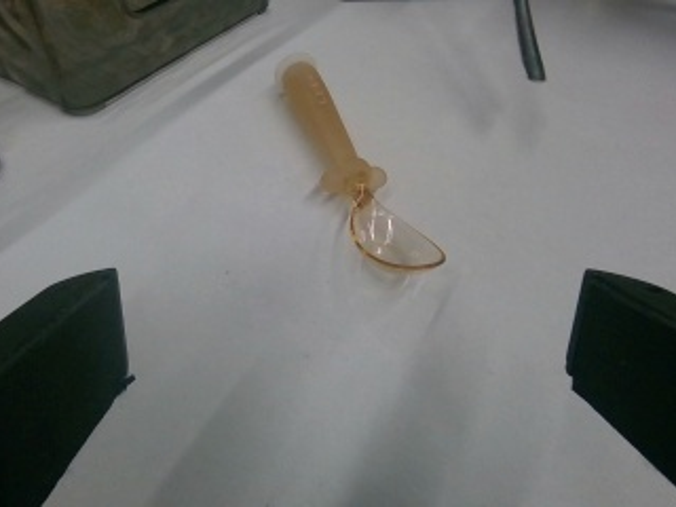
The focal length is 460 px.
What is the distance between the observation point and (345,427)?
0.127 meters

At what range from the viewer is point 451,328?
154 millimetres

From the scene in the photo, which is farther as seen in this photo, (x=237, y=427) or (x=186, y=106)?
(x=186, y=106)

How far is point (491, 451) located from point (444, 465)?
0.015m

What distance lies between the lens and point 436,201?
191 mm

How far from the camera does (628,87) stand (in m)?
0.279

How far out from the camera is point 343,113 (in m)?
0.221

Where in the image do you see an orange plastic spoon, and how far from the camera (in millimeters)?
(353, 167), 186 millimeters

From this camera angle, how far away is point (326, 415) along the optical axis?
129 mm

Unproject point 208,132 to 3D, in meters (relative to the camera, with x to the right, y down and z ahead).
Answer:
(-0.057, -0.053, 0.197)

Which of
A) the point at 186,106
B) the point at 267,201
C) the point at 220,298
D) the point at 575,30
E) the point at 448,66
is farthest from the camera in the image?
the point at 575,30

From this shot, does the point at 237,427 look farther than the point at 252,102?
No

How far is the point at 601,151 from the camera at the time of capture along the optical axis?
233 millimetres

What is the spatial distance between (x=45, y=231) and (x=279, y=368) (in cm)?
9.5

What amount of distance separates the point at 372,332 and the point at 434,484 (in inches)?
1.82

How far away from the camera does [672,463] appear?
0.065m

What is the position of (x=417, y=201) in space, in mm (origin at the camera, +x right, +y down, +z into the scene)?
(32, -21, 190)

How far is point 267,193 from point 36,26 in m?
0.106
